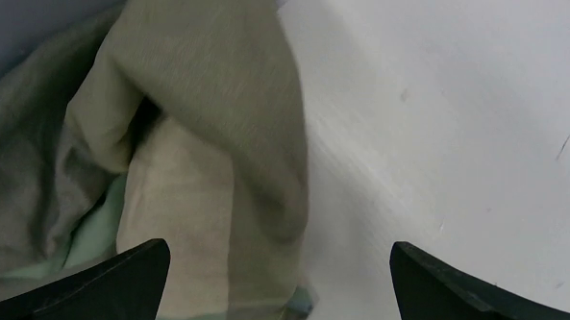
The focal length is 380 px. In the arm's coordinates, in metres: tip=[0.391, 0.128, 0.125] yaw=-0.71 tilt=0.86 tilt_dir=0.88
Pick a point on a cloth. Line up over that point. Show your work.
Cloth: at (45, 180)
Going straight down, the gripper lands at: (289, 227)
Error right in the picture: about -0.130 m
Error up in the picture: about 0.029 m
Picture right, in the arm's axes = (cos(yaw), sin(yaw)) = (cos(-0.71), sin(-0.71)) = (0.758, -0.652)
Picture up, in the arm's axes = (-sin(yaw), cos(yaw)) = (0.652, 0.758)
Move = error right * picture right + error up * picture up = -0.130 * (0.758, -0.652) + 0.029 * (0.652, 0.758) = (-0.080, 0.107) m
Target = tip + move = (0.391, 0.128) + (-0.080, 0.107) = (0.311, 0.235) m
Length of the move = sqrt((-0.080)^2 + 0.107^2) = 0.134 m
Lined up before moving (within 0.02 m)? 0.134 >= 0.02, so no
